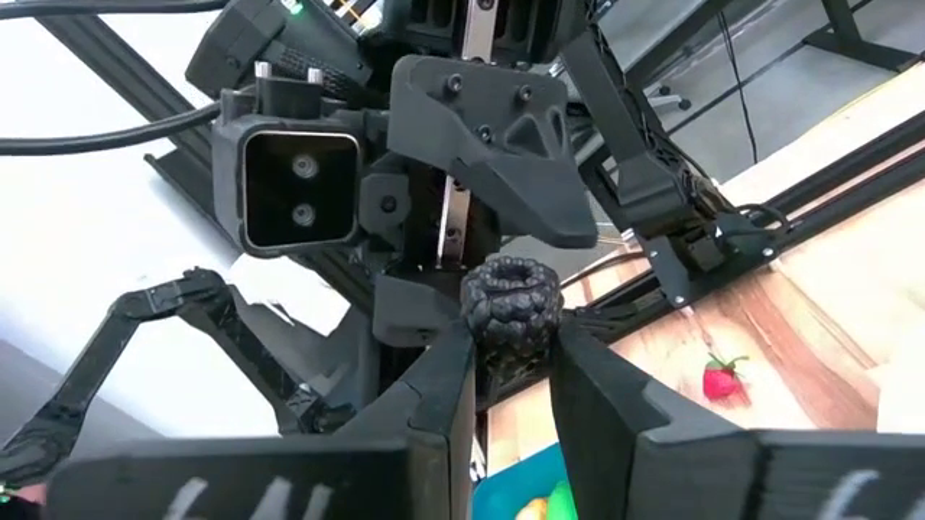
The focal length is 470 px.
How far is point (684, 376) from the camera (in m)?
0.502
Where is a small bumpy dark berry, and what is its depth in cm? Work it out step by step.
Position in the image: (512, 296)
Edges: (512, 257), (512, 377)
Size in the image = 377 − 257 = 120 px
Real size ≈ 2.7 cm
Depth = focal length × real size ÷ size in the image = 470 × 2.7 ÷ 120 = 10.6 cm
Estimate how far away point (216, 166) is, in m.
0.166
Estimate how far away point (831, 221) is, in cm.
51.0
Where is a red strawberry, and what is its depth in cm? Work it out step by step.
Position in the image: (720, 377)
Edges: (722, 397), (725, 361)
Size in the image = √((725 − 722)² + (397 − 361)²) = 36 px
Real size ≈ 3.5 cm
Depth = focal length × real size ÷ size in the image = 470 × 3.5 ÷ 36 = 45.7 cm
